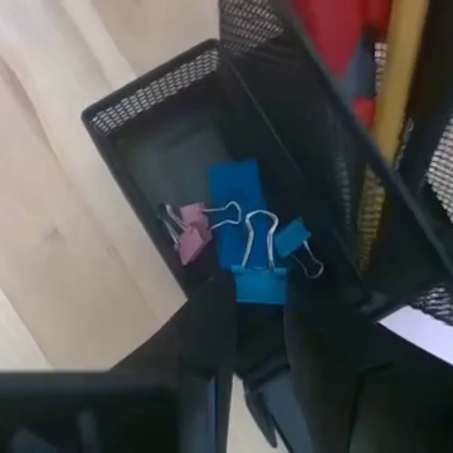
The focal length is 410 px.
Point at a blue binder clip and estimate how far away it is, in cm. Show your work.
Location: (293, 237)
Endpoints: (284, 228), (316, 277)
Apparent size = sqrt((316 - 284)**2 + (277 - 228)**2) = 59 px
True size ~ 2.3 cm
Distance from the camera = focal length * true size / apparent size = 410 * 2.3 / 59 = 16.0 cm
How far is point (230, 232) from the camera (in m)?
0.162
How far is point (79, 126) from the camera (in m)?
0.168
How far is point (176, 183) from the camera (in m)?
0.167
